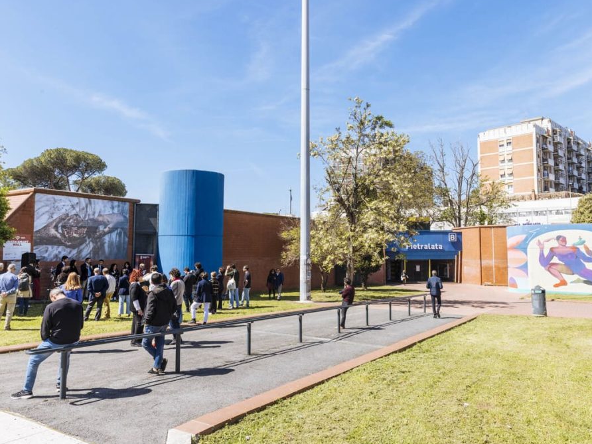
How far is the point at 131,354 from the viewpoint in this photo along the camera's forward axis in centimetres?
925

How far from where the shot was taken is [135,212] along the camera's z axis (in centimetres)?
2303

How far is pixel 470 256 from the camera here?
36.4 metres

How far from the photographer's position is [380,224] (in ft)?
74.1

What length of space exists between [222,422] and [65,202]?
1843cm

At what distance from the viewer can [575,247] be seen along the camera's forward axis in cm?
2617

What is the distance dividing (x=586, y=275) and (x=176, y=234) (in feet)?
81.3

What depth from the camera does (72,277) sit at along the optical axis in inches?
306

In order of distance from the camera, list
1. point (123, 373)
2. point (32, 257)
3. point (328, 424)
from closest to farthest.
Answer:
point (328, 424)
point (123, 373)
point (32, 257)

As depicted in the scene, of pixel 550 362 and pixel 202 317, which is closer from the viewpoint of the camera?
pixel 550 362

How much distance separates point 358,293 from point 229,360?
1958cm

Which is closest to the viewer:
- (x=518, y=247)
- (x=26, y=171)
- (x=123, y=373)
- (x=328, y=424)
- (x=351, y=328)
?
(x=328, y=424)

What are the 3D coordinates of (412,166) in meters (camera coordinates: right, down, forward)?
(12.06, -5.76, 43.03)

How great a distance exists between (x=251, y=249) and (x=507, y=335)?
17366 millimetres

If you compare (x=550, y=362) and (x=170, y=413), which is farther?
(x=550, y=362)

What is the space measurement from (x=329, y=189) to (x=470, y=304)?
991cm

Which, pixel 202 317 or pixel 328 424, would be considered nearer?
pixel 328 424

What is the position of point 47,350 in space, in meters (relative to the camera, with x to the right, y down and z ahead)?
(-3.64, 1.88, 6.27)

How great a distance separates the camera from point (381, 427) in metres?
5.41

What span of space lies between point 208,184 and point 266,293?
8.33m

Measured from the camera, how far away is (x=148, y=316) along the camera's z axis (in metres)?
7.90

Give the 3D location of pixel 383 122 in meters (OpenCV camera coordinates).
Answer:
(5.00, -5.69, 23.83)

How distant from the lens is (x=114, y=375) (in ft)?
24.8
